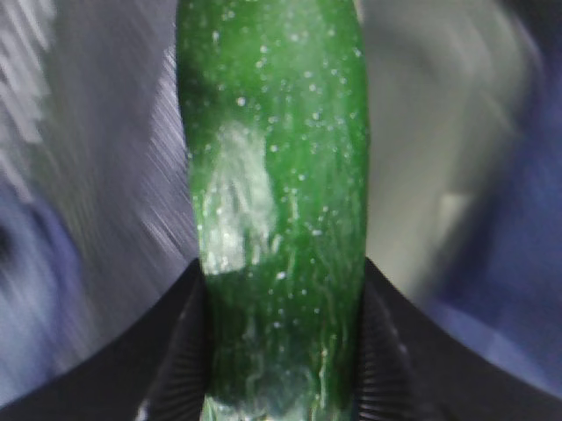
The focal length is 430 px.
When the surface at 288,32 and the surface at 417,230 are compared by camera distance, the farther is the surface at 417,230.
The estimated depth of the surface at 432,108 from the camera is 22.3 cm.
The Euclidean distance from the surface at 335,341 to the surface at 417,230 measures 15.3 cm.
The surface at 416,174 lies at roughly 23.1 cm from the camera.
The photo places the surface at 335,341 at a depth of 9.4 cm.
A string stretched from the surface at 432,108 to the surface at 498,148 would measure 3.8 cm.
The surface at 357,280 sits 9.7 cm from the camera.
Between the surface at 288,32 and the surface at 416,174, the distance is 16.7 cm.
